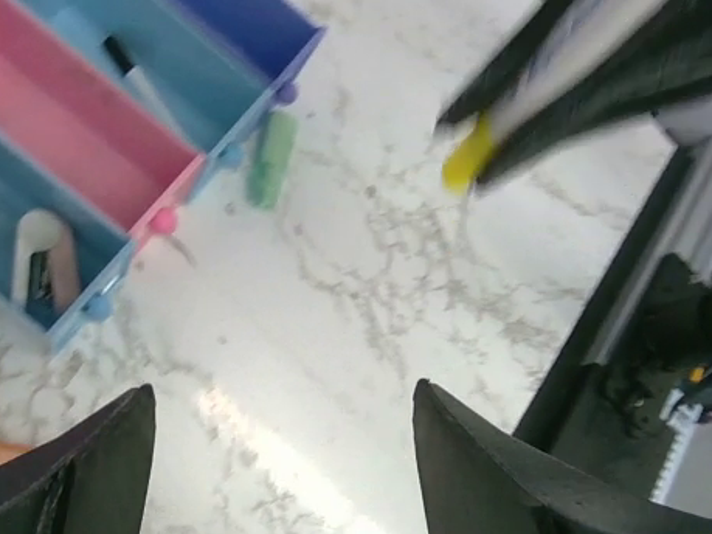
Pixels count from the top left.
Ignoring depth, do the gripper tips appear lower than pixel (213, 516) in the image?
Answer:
no
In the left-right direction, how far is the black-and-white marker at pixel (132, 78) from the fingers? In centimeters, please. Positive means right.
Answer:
-11.5
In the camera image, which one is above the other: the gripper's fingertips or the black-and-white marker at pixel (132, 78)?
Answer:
the black-and-white marker at pixel (132, 78)
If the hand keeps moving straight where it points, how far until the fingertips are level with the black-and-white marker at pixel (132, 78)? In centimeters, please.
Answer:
34.7
